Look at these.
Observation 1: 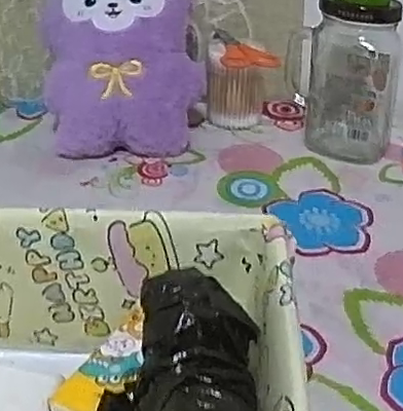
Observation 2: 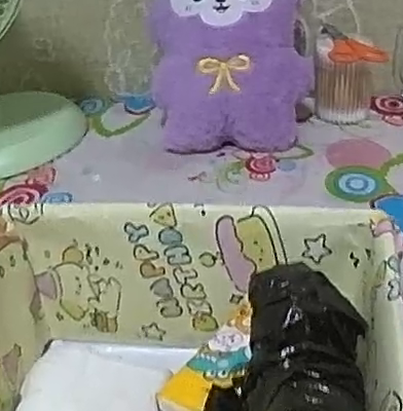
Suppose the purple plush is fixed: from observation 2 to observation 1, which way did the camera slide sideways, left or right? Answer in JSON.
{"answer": "right"}
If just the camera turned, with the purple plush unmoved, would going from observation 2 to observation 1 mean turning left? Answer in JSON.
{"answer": "no"}
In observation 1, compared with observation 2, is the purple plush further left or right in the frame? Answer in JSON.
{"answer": "left"}
